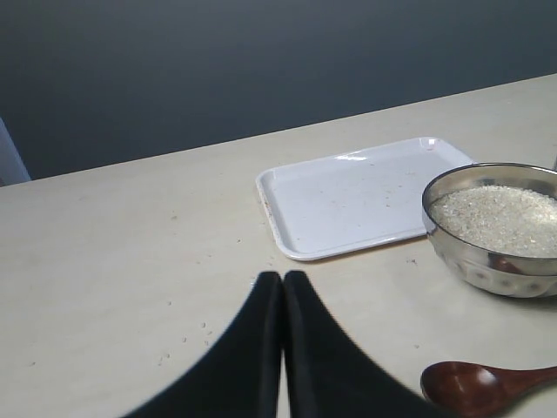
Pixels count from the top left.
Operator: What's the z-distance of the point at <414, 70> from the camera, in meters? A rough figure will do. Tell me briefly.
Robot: From where the picture was taken, the point at <414, 70> is about 0.95 m away.
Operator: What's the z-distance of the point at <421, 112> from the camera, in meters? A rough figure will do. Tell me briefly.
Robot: From where the picture was taken, the point at <421, 112> is about 0.73 m away.
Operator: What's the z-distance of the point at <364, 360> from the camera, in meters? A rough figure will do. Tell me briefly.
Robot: From where the picture was taken, the point at <364, 360> is about 0.07 m away.
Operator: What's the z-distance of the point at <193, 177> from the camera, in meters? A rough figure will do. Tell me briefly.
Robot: From where the picture was taken, the point at <193, 177> is about 0.62 m away.
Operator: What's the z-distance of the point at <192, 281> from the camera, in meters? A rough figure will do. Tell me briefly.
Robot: From where the picture was taken, the point at <192, 281> is about 0.42 m away.
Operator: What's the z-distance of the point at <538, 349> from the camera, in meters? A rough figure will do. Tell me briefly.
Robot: From where the picture was taken, the point at <538, 349> is about 0.31 m away.
